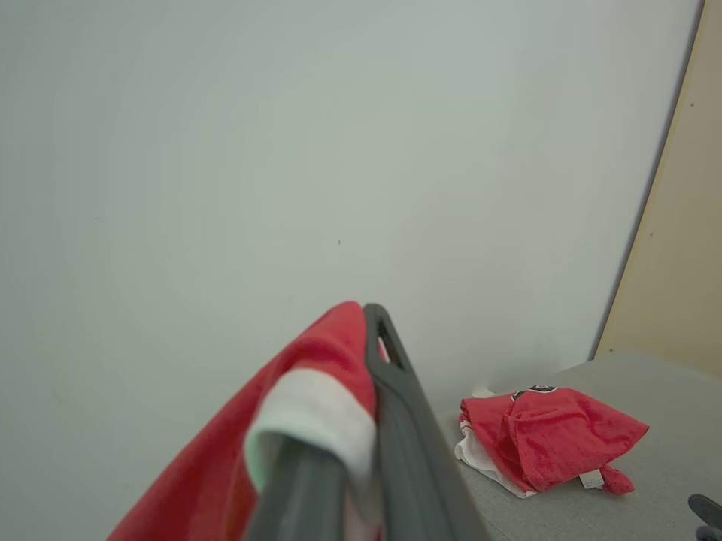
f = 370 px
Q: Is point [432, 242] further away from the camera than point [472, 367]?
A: nope
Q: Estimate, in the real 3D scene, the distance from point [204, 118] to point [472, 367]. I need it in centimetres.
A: 89.3 cm
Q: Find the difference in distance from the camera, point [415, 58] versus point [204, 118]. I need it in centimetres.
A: 17.7 cm
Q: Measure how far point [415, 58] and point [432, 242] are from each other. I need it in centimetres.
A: 35.1 cm
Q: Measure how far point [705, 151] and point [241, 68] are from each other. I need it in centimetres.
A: 131.2 cm
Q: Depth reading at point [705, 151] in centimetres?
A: 107.0 cm
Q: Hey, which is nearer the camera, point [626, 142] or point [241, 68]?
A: point [241, 68]
